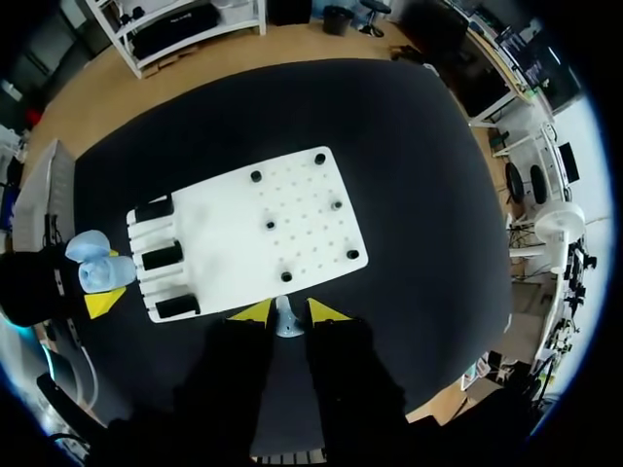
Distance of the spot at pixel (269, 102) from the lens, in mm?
approx. 258 millimetres
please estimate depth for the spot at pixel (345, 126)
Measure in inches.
approx. 10.3 inches
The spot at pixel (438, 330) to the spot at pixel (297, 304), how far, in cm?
approx. 23.6 centimetres
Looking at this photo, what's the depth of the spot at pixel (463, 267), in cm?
approx. 25.4 centimetres
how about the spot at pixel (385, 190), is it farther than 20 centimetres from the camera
yes
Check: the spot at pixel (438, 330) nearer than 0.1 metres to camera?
no
